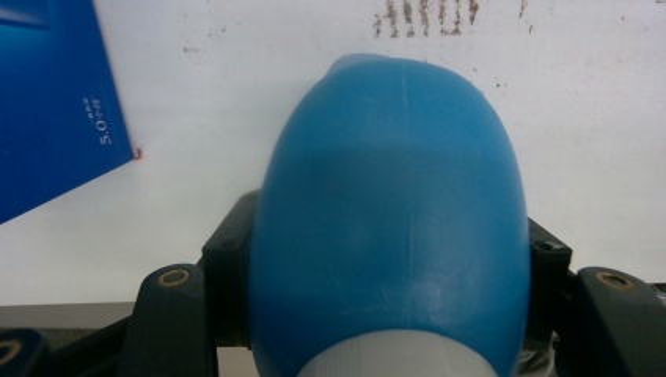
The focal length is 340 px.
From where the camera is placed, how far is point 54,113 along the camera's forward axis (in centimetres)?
19.6

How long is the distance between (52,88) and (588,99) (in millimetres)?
360

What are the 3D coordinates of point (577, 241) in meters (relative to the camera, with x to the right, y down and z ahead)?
(0.218, 0.047, 0.302)

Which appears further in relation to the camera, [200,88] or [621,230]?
[621,230]

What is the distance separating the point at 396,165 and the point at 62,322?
1.375 ft

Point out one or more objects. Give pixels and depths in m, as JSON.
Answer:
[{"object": "box", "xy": [55, 102], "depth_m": 0.197}, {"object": "blue plastic bottle", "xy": [388, 212], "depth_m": 0.067}]

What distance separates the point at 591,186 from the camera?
28.2 centimetres

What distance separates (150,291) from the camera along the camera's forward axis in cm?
6.6

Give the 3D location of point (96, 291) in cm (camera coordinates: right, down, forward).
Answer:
(-22.8, 9.9, 32.6)

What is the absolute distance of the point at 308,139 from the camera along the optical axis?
7.6cm

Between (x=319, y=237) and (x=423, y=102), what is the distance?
1.53 inches

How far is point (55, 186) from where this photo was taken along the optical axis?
0.639 feet

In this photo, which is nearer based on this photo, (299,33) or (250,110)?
(299,33)

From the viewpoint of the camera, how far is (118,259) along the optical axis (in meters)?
0.312

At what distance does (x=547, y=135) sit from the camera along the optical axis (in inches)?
10.48

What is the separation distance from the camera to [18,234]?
0.302 metres

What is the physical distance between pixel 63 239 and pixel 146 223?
81 millimetres
